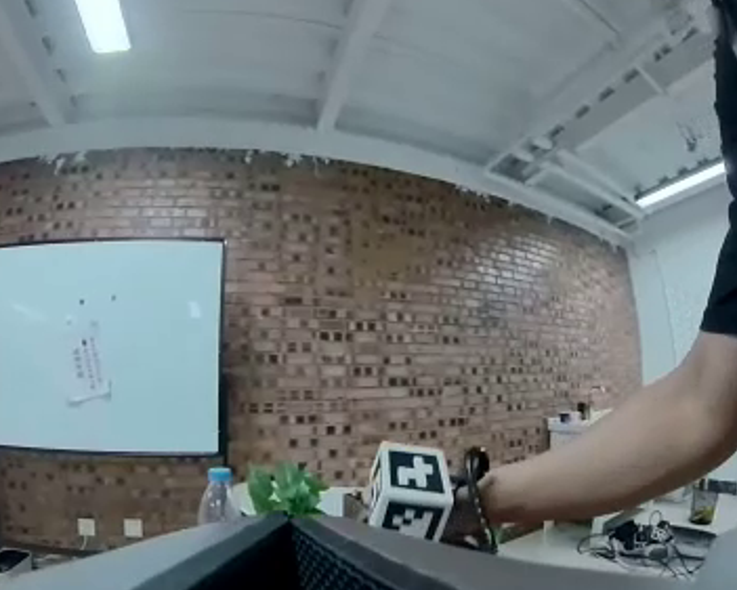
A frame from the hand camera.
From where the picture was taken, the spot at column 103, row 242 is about 1.1 meters away.
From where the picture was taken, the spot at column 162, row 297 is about 1.1 meters away.
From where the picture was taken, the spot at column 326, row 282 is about 1.8 meters away.
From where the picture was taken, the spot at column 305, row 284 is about 1.7 meters away.
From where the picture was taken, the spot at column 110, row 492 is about 1.0 meters away.
